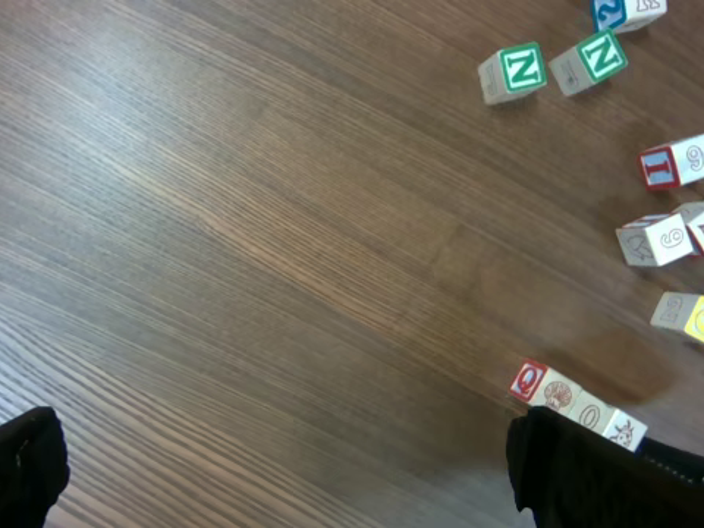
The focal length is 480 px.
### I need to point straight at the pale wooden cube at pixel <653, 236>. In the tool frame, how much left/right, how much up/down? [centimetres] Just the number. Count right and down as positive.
(25.4, 5.7)

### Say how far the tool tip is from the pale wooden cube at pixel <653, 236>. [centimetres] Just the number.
35.3

